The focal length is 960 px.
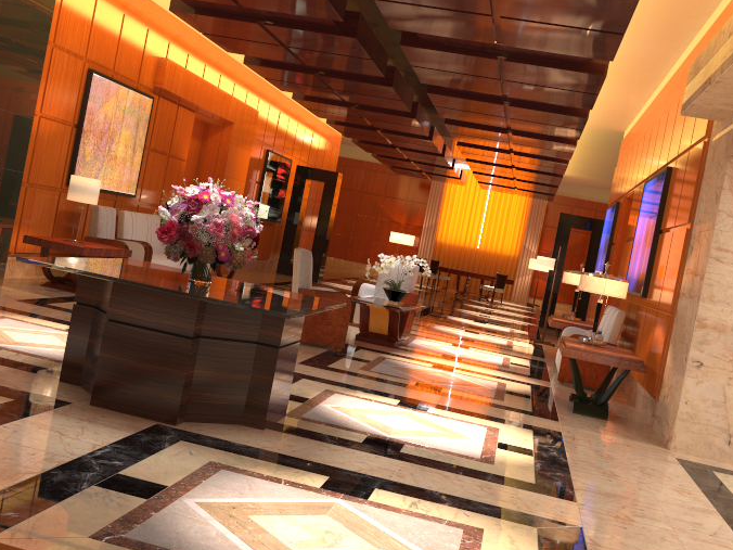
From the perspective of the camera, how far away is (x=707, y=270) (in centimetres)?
773

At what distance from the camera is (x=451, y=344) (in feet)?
42.8

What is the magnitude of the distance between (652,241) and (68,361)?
6.91 meters

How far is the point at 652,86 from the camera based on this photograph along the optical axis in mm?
14235

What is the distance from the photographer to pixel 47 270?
34.1ft

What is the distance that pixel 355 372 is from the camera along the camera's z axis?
28.4ft

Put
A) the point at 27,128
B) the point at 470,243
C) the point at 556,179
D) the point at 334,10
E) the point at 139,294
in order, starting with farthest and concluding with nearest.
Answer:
the point at 470,243 → the point at 556,179 → the point at 27,128 → the point at 334,10 → the point at 139,294

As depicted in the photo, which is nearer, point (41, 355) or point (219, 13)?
point (41, 355)

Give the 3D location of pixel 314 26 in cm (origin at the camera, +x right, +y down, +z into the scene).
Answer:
(-56, -269, 1032)

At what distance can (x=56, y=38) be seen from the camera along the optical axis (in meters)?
10.6

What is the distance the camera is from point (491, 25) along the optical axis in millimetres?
8574

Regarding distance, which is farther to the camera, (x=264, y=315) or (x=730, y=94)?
(x=730, y=94)

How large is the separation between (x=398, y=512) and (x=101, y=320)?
224cm

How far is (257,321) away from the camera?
5.59 meters

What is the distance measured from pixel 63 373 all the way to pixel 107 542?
2638mm

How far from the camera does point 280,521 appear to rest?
399 centimetres

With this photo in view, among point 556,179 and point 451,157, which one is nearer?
point 556,179

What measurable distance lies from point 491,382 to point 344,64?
4.57 metres

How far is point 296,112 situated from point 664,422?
14637mm

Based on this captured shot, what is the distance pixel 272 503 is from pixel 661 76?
10969mm

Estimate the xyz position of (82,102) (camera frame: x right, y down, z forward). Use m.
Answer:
(-3.45, -2.10, 11.52)

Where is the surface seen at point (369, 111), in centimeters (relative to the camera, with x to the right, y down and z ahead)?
(4, -275, 1608)

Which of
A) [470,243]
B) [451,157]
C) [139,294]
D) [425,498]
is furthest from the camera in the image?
[470,243]
